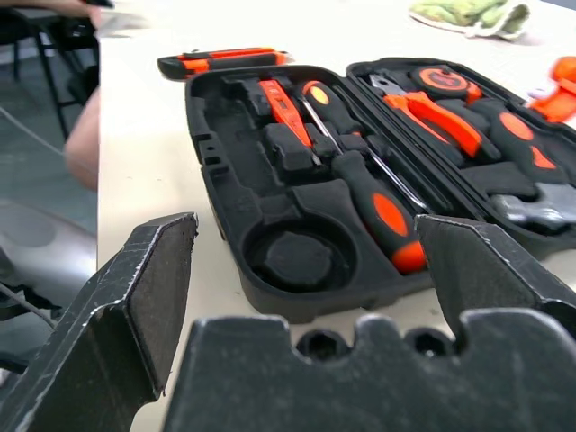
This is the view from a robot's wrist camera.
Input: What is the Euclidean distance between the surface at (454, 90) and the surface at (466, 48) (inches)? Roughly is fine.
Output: 9
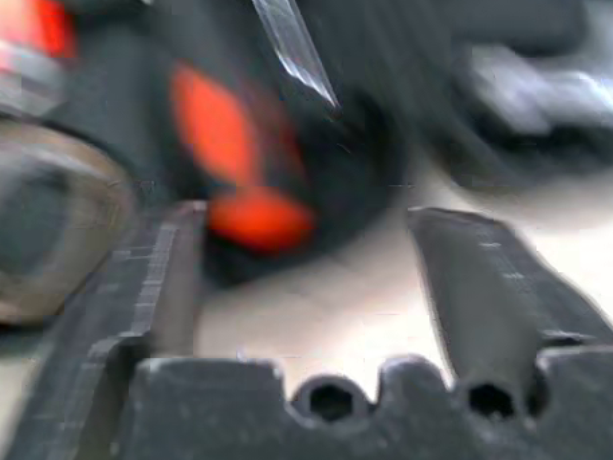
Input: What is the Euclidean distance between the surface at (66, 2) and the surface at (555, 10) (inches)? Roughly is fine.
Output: 6
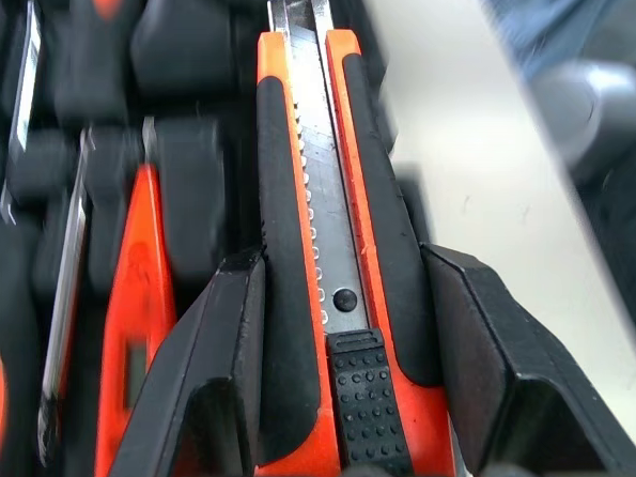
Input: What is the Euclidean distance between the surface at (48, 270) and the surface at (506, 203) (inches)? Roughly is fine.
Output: 6
